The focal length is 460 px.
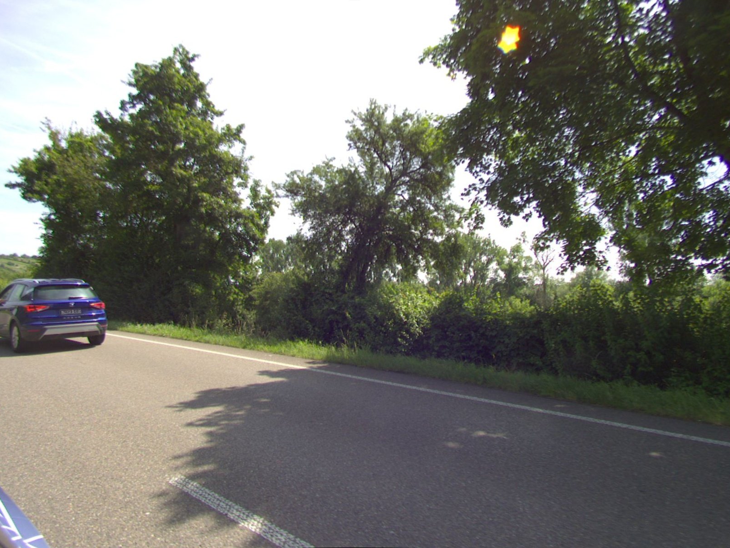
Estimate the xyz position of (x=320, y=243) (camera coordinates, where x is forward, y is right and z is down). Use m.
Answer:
(13.41, -1.29, -0.88)

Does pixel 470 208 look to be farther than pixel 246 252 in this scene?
No

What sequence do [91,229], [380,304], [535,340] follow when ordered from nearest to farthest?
[535,340]
[380,304]
[91,229]

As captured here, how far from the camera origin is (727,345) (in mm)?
6991

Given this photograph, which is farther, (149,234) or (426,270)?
(149,234)

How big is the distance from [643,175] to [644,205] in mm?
761

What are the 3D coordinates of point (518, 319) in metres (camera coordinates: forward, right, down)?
(9.25, 3.09, 0.90)

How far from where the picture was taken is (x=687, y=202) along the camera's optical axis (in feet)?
31.8

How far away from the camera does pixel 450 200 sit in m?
13.4

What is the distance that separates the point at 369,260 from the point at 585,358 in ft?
23.6

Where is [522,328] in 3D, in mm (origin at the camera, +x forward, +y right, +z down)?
(9040, 3111, 1046)

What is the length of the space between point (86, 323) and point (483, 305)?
8147 mm

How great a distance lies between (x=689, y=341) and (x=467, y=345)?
12.4 feet

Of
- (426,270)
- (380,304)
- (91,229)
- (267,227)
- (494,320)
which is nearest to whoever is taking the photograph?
(494,320)

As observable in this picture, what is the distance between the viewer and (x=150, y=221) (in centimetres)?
1922

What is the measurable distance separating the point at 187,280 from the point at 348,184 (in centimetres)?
758

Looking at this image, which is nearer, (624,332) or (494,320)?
(624,332)

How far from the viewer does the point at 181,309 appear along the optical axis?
52.0 ft

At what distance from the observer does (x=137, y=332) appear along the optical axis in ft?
30.0

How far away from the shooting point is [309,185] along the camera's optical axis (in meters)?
13.1

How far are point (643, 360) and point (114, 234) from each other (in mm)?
20093

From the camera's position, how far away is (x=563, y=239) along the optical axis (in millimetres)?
10657

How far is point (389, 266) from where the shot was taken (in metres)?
15.8
